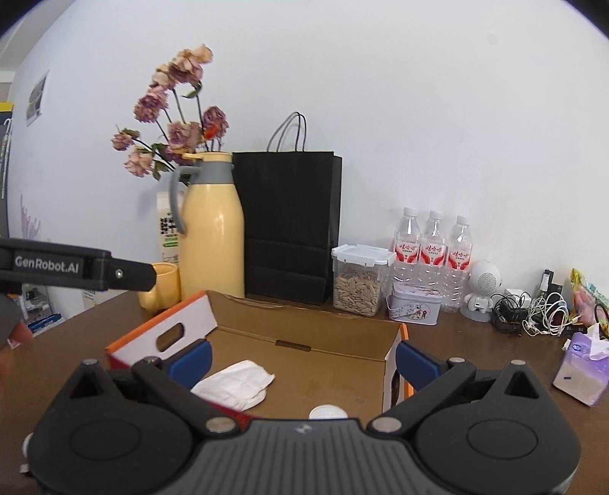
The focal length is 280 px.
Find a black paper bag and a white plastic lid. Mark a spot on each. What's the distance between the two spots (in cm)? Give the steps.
Black paper bag: pixel (288, 193), depth ≈ 58.1 cm
White plastic lid: pixel (362, 255), depth ≈ 55.5 cm
Gap across the image ≈ 19.9 cm
Depth gap = 58.1 - 55.5 = 2.6 cm
Straight-line distance = √(gap across the image² + depth gap²) = √(19.9² + 2.6²) = 20.1 cm
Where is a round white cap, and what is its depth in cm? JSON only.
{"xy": [326, 411], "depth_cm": 29.5}
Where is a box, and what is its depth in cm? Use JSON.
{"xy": [409, 303], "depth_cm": 53.8}
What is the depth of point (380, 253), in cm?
57.5
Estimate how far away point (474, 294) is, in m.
0.579
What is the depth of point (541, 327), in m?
0.486
